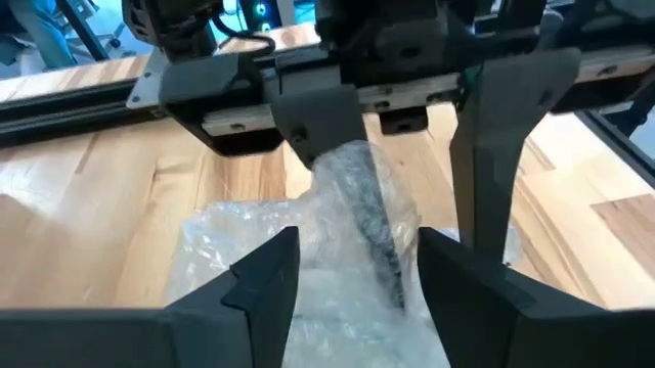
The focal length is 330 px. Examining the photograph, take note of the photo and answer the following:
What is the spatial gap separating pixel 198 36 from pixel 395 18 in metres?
0.299

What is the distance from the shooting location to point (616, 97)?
0.136 meters

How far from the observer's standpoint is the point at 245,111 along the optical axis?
13.2 centimetres

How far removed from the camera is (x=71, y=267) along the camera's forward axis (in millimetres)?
264

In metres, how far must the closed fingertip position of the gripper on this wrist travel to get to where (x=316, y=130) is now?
0.041

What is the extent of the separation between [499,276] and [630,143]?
0.999 feet

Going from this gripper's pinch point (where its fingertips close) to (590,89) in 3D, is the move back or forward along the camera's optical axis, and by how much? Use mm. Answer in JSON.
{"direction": "forward", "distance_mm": 26}

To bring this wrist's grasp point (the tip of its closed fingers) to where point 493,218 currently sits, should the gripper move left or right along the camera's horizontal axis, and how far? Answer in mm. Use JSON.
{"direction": "right", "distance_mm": 40}

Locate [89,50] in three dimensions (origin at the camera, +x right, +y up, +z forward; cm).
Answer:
(-149.5, 85.1, 203.7)

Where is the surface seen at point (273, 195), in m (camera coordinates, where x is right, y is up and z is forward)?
(-0.049, -0.007, 0.288)

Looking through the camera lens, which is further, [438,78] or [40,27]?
[40,27]

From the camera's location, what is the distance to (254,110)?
13.2cm

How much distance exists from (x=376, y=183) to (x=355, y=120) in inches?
0.85

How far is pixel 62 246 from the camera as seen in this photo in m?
0.279

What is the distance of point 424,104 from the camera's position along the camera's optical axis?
135mm

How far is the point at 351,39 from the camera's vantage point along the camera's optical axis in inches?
4.45

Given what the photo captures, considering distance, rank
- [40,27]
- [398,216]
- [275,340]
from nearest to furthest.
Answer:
[275,340]
[398,216]
[40,27]

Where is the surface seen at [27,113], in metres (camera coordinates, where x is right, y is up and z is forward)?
(-0.371, 0.090, 0.401)

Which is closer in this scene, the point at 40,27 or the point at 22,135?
the point at 22,135

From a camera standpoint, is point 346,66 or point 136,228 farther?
point 136,228

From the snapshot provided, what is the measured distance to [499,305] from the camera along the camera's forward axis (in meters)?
0.063

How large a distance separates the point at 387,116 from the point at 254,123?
0.194 feet

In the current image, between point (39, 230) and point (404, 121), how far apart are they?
0.336m

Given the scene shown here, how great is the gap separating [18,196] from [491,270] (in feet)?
1.407

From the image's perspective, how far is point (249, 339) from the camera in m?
0.058

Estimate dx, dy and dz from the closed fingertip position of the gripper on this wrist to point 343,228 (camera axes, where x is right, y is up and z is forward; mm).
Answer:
(-6, 5, 0)

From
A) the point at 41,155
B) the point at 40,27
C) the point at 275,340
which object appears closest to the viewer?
the point at 275,340
